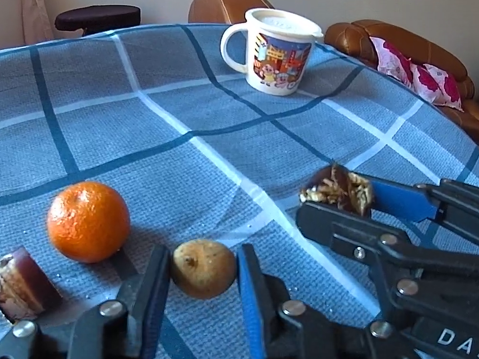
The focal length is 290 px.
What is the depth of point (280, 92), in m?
0.364
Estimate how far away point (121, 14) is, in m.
1.621
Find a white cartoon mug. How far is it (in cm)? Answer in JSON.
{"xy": [281, 38], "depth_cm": 30.3}
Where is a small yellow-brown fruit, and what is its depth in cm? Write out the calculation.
Position in the image: (204, 269)
Edges: (203, 239), (203, 299)
Size in pixels = 299 − 239 = 60 px
Physical size ≈ 2.4 cm
Distance = focal length × physical size / size in pixels = 290 × 2.4 / 60 = 11.6 cm
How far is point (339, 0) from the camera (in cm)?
203.6
